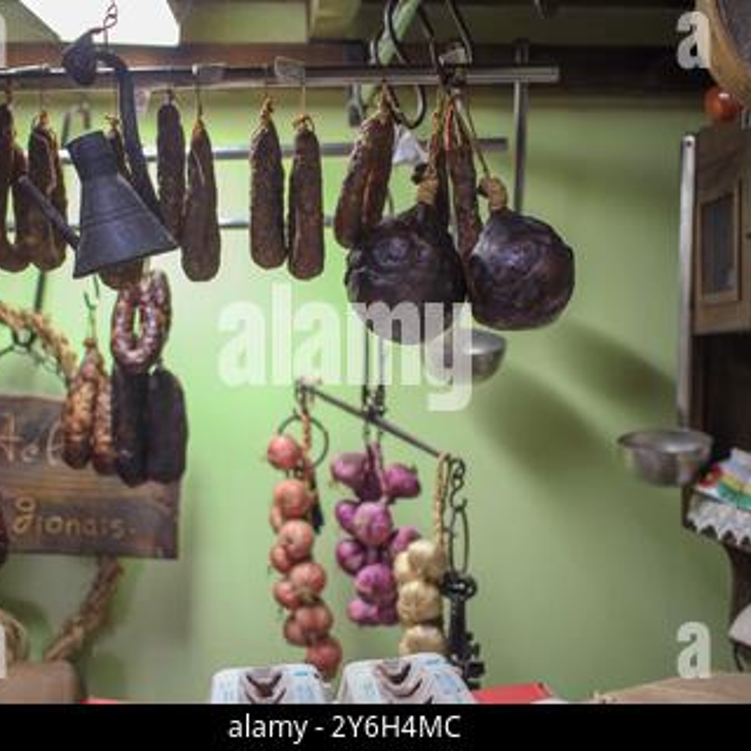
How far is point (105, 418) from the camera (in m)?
1.858
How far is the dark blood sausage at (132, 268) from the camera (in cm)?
118.2
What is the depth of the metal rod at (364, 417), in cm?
211.9
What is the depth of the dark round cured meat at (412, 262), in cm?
113.6
